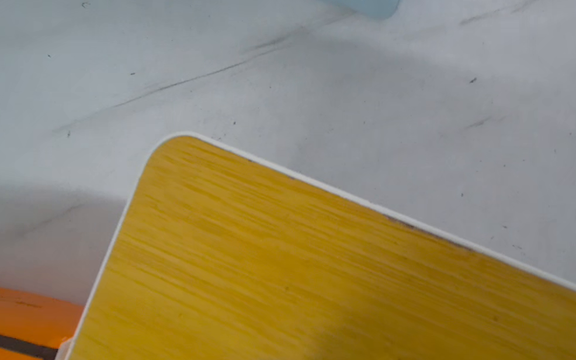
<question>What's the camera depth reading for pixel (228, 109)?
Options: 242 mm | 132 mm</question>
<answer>242 mm</answer>
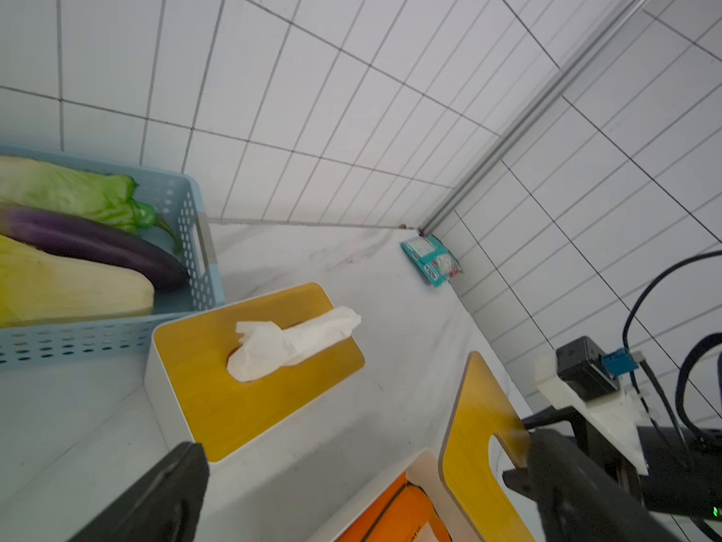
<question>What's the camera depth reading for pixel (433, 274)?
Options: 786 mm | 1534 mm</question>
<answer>786 mm</answer>
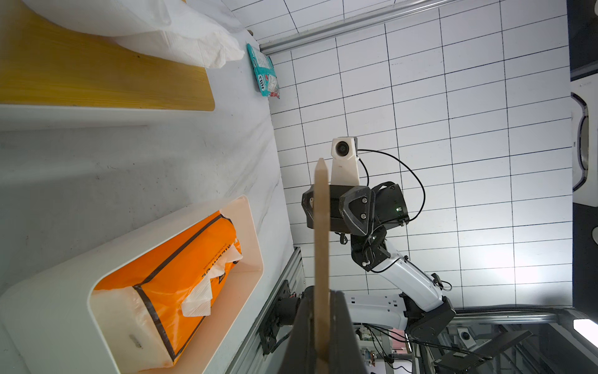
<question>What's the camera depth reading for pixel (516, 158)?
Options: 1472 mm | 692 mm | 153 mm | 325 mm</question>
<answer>692 mm</answer>
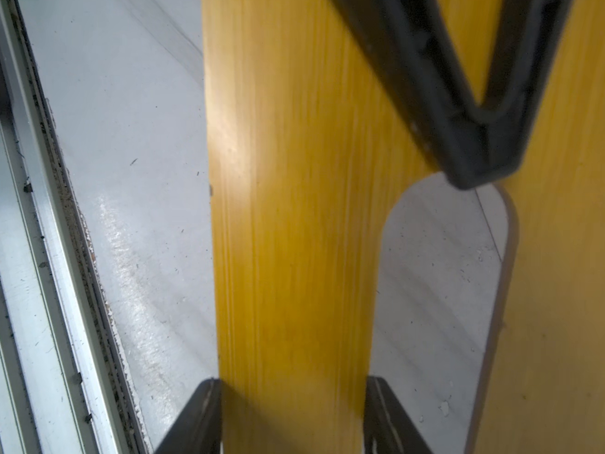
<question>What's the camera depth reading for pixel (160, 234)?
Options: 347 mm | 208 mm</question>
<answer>208 mm</answer>
